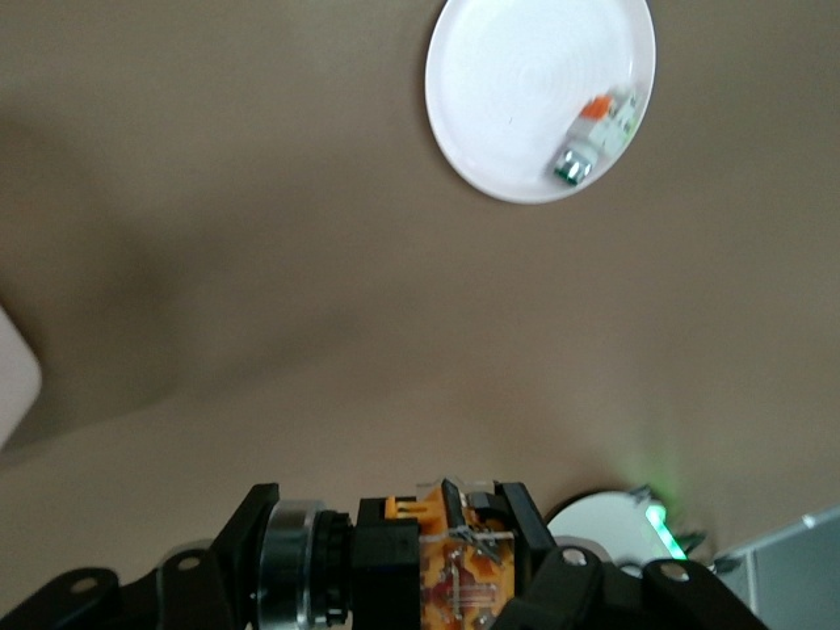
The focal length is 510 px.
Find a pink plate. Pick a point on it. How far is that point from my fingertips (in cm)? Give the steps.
Where the fingertips would meet: at (389, 502), depth ≈ 16.4 cm
Pink plate: at (525, 92), depth ≈ 40.4 cm
Forward = object depth − fingertip depth = 40.4 − 16.4 = 24.0 cm
Right of the fingertips ≈ 9.3 cm
Down from the fingertips ≈ -23.9 cm
Distance = √(forward² + right² + down²) = √(24.0² + 9.3² + (-23.9)²) = 35.1 cm
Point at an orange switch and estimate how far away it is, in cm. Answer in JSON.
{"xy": [453, 565], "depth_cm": 12.7}
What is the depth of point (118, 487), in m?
0.485
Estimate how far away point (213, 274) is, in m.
0.419
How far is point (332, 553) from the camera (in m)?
0.129
